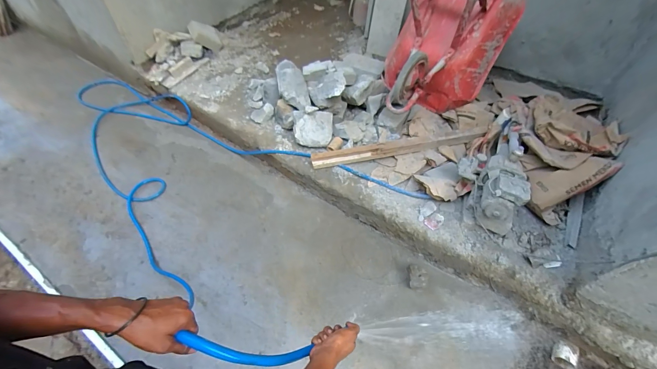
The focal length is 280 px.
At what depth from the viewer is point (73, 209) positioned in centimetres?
154.1

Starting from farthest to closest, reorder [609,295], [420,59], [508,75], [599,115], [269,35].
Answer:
[269,35], [508,75], [599,115], [420,59], [609,295]

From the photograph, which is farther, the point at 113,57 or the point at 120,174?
the point at 113,57

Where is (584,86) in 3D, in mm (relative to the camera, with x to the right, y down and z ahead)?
(1621, -623, 1790)

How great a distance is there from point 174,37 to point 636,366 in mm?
2915

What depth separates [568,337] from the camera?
4.061ft

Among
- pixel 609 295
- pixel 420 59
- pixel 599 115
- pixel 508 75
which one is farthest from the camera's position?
pixel 508 75

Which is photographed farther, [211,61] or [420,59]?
[211,61]

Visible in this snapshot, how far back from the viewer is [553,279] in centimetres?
119.6

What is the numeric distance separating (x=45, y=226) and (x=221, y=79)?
130.7cm

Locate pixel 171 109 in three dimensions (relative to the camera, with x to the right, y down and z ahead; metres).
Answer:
(-1.122, -0.536, 2.021)

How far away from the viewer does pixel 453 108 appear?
1.764 m

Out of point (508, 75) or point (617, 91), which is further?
point (508, 75)

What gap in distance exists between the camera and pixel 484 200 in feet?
3.976

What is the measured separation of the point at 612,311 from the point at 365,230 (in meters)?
1.027

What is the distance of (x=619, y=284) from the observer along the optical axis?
98.0 cm

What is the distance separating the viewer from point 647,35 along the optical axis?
4.813 feet

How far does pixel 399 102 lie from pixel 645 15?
4.209 feet

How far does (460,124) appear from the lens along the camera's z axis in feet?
5.680

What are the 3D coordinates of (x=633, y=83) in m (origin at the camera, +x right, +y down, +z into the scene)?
(1.590, -0.525, 1.472)

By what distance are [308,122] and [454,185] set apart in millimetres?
854

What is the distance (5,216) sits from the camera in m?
1.465

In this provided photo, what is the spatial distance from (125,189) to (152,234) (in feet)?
1.332
